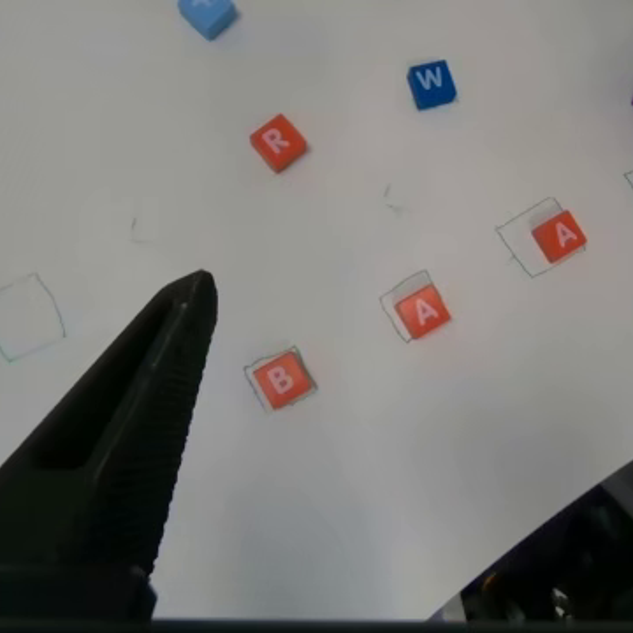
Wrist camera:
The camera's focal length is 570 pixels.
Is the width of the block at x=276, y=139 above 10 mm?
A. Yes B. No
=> A
